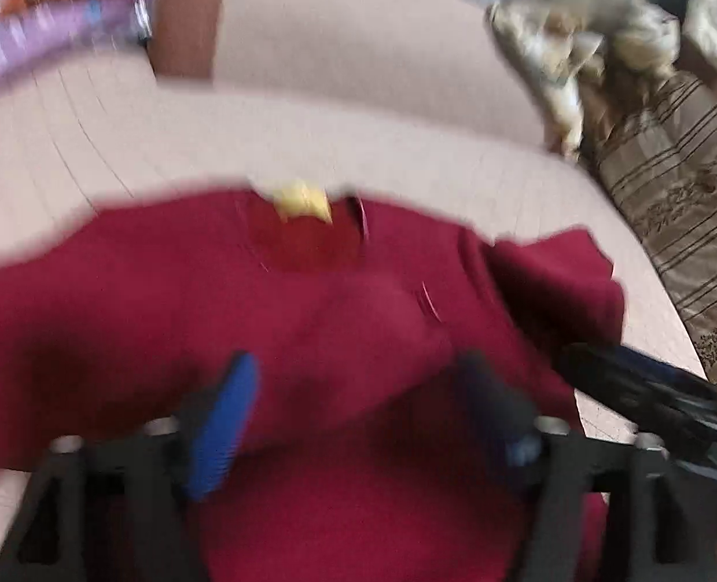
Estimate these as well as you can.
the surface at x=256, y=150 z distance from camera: 11.8 inches
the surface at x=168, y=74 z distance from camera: 13.3 inches
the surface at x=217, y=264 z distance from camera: 8.1 inches
